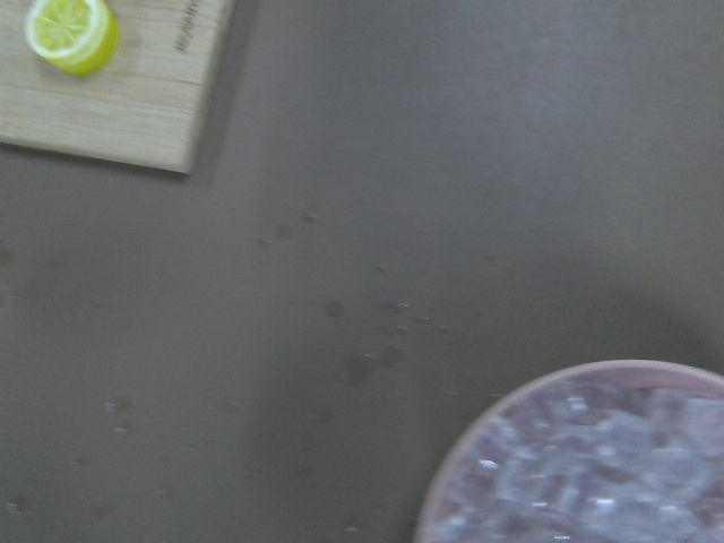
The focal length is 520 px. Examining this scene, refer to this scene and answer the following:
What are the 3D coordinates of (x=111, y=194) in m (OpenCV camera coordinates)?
(-0.197, -0.059, 0.409)

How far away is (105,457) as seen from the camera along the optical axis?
0.375m

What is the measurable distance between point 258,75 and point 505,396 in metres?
0.295

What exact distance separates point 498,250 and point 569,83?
0.127 metres

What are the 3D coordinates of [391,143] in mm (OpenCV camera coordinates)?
(20, -90, 373)

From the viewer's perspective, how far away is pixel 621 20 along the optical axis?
1.189ft

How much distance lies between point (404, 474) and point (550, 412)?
0.378 feet

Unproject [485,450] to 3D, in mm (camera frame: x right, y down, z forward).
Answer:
(65, 96, 279)

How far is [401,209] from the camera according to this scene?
1.202ft

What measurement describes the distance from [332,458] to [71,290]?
23.3 cm

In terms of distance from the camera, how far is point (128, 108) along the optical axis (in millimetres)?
401

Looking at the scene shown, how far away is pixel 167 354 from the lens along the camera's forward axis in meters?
0.378

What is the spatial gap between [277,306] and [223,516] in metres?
0.149

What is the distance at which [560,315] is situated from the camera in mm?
344

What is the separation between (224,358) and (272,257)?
79mm

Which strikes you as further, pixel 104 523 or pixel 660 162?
pixel 104 523

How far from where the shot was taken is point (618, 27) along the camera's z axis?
1.187ft

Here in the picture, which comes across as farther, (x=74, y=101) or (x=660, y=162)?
(x=74, y=101)

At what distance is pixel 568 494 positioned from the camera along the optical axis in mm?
276

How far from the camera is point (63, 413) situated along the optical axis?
0.384 meters

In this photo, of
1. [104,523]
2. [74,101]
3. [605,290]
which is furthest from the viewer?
[74,101]

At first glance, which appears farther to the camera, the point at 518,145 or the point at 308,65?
the point at 308,65

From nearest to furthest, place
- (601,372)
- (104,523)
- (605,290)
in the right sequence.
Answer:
(601,372), (605,290), (104,523)
